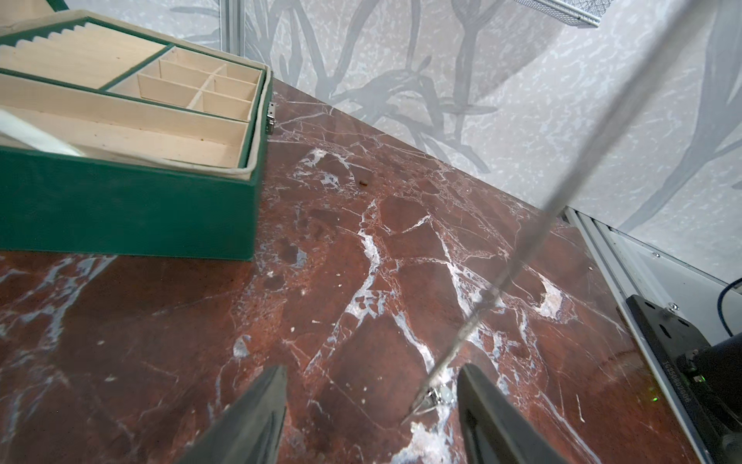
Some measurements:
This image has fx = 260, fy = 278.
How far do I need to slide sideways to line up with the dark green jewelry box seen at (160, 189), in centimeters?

10.7 centimeters to the left

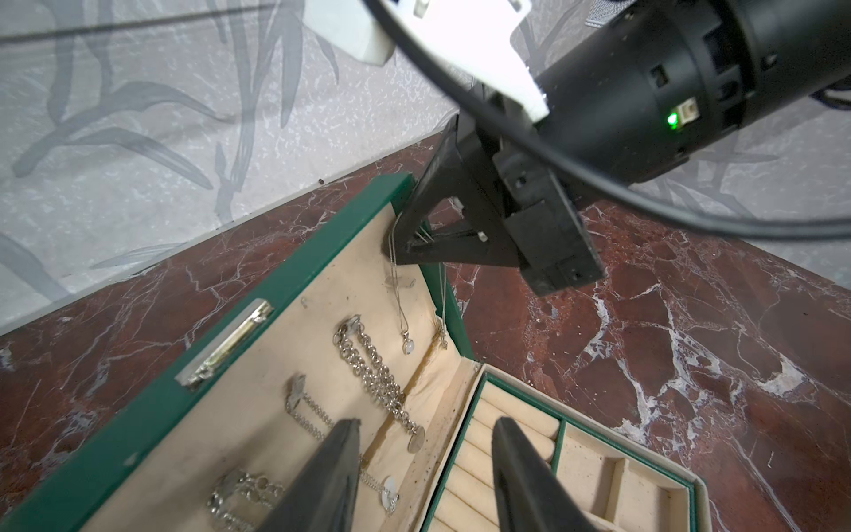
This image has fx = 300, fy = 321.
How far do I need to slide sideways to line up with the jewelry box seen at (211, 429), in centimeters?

7.9 centimeters to the left

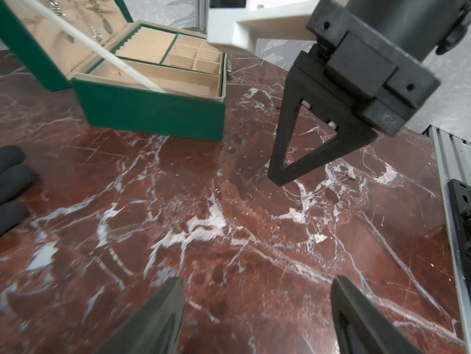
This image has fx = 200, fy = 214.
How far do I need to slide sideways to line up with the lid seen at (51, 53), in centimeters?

22.4 centimeters to the left

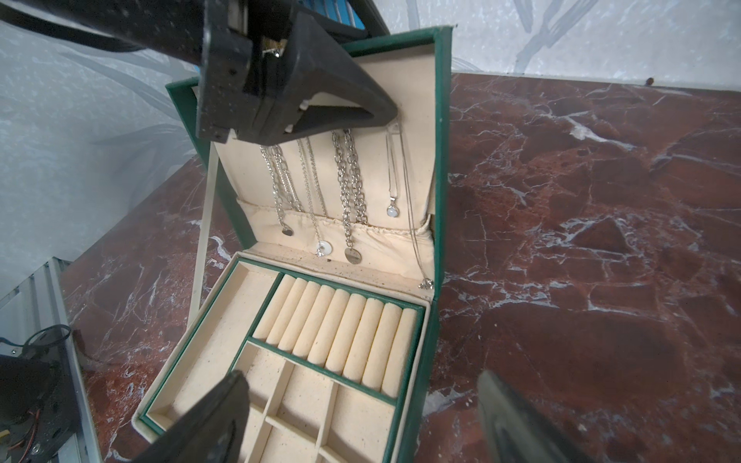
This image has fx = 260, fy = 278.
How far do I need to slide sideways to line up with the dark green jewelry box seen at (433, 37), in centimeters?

3.4 centimeters to the right

